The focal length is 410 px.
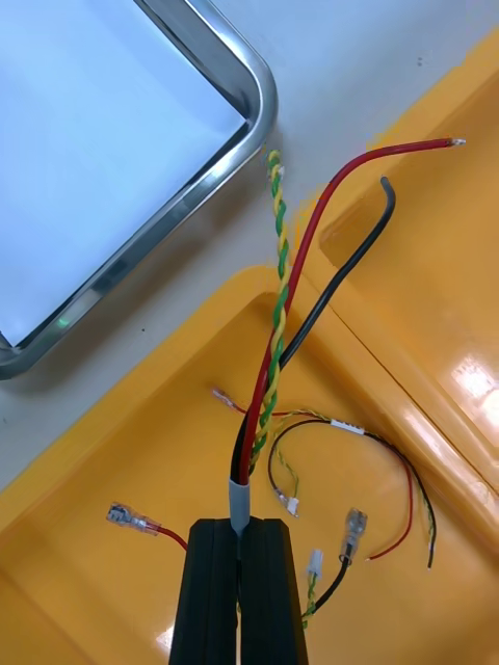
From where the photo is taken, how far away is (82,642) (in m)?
0.292

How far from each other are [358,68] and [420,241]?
0.120 meters

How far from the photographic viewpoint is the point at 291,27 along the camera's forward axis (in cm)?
26.1

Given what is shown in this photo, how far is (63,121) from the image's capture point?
0.860 ft

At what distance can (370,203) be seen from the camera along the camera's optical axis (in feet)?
0.874

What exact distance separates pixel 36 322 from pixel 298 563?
0.245 m

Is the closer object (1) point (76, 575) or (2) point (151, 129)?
(2) point (151, 129)

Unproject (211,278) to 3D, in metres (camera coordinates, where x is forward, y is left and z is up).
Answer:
(0.274, 0.019, 0.035)

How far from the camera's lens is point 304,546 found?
285 millimetres

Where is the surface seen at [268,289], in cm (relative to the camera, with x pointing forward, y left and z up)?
(20.7, -1.4, 2.1)

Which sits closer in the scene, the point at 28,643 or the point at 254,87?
the point at 254,87

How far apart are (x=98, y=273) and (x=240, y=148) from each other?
0.396 feet

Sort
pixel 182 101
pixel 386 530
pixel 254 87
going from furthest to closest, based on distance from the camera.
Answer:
1. pixel 386 530
2. pixel 182 101
3. pixel 254 87

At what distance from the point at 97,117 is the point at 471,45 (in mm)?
246

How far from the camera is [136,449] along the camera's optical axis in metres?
0.279

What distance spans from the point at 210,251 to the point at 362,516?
8.22 inches

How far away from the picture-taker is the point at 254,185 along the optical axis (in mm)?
269

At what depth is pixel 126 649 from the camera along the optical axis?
0.291 m

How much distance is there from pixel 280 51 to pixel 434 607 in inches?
15.53

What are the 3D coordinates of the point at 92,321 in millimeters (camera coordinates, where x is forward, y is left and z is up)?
(277, 100, 7)

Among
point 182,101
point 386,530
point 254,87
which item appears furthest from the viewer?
point 386,530

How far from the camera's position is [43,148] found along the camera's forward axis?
0.865ft

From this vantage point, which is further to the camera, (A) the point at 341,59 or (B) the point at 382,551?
(B) the point at 382,551
